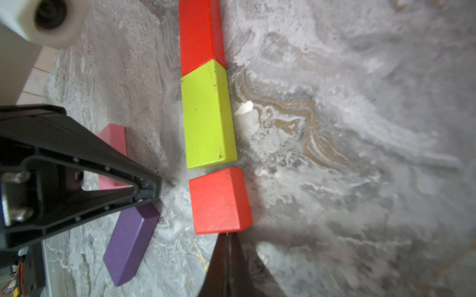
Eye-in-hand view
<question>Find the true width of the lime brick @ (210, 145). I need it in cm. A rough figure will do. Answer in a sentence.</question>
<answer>From the image, the width of the lime brick @ (210, 145) is estimated at 3 centimetres.</answer>
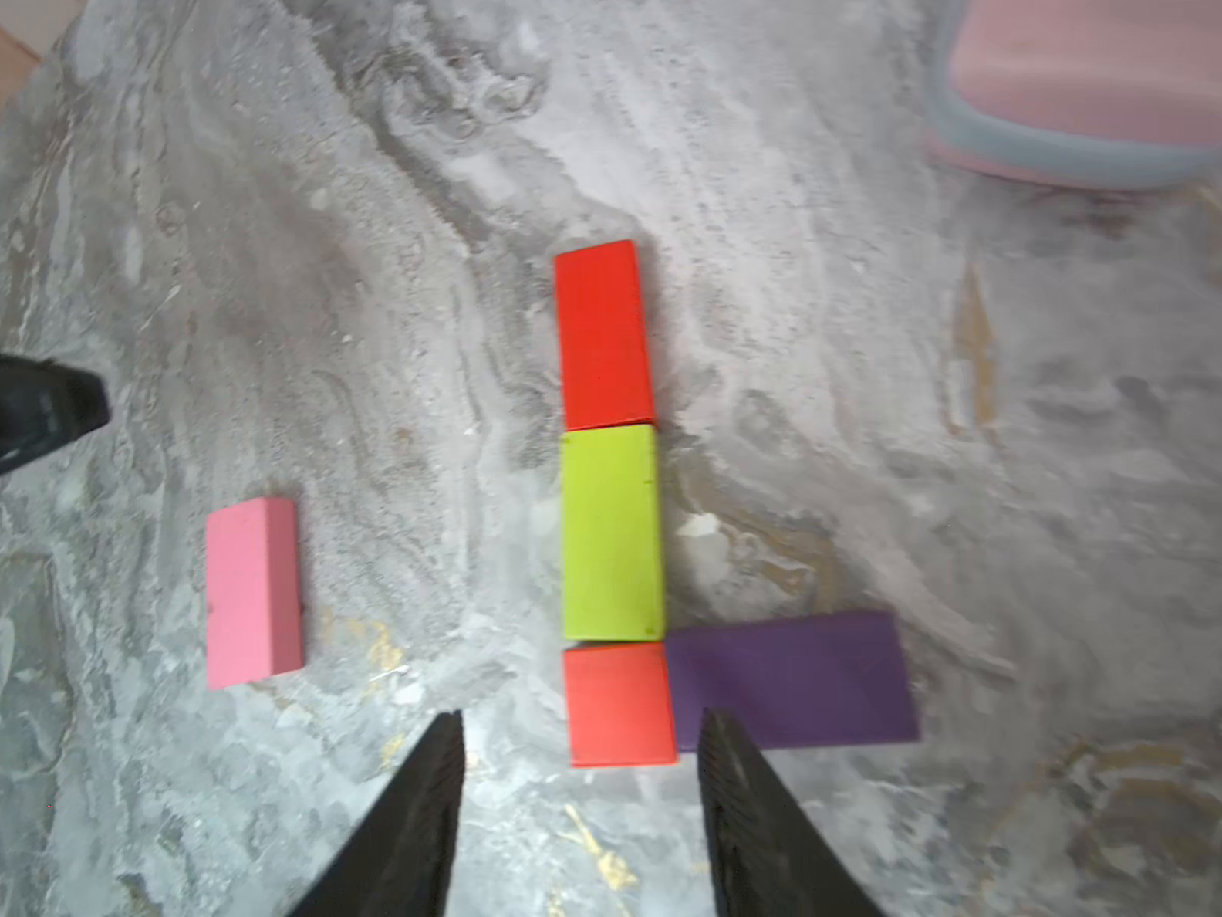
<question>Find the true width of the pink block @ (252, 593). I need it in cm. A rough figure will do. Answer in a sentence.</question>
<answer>From the image, the width of the pink block @ (252, 593) is estimated at 3 centimetres.</answer>
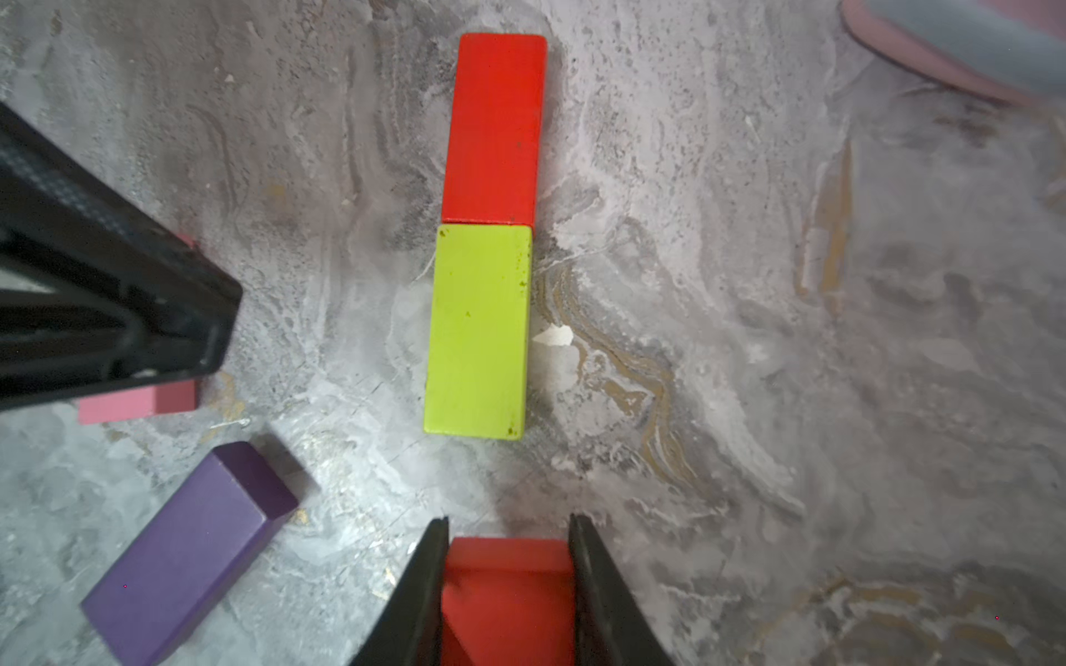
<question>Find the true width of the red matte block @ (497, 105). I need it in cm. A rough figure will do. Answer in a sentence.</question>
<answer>From the image, the width of the red matte block @ (497, 105) is estimated at 3 centimetres.</answer>
